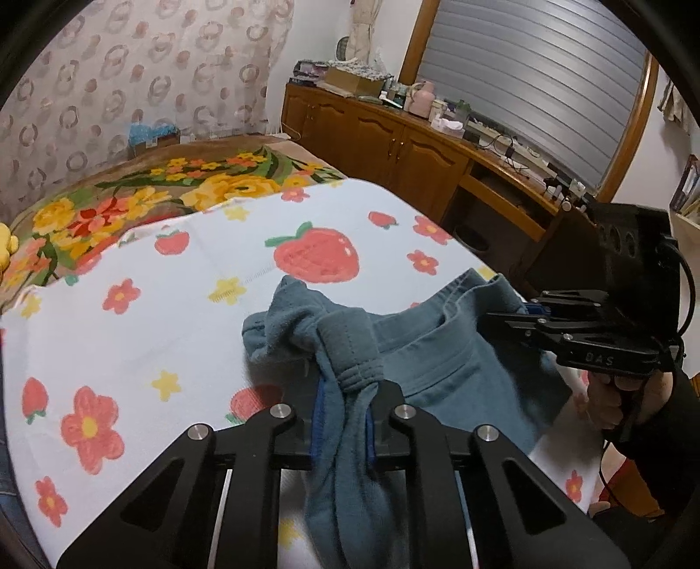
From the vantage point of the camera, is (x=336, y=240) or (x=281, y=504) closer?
(x=281, y=504)

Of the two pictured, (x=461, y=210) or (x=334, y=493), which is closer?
(x=334, y=493)

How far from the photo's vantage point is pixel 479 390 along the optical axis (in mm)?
156

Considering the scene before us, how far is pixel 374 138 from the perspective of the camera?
1.274 m

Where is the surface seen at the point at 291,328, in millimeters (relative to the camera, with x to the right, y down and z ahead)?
(-22, 13, 113)

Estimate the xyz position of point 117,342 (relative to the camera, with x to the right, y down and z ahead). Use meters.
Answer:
(-0.147, 0.030, 0.129)

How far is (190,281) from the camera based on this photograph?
0.177 m

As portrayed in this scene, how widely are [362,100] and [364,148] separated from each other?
30.9 cm

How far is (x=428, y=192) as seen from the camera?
1.206 m

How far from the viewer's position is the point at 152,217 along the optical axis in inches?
23.67

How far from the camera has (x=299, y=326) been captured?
0.369ft

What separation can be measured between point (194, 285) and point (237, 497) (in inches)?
6.44

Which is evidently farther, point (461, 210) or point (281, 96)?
point (281, 96)

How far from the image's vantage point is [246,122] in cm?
149.5

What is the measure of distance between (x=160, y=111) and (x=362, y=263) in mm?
1772

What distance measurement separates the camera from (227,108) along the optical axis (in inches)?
52.58

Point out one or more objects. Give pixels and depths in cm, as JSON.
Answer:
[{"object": "blue-grey pants", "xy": [438, 363], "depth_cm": 14.9}]

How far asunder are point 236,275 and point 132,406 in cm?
12.1
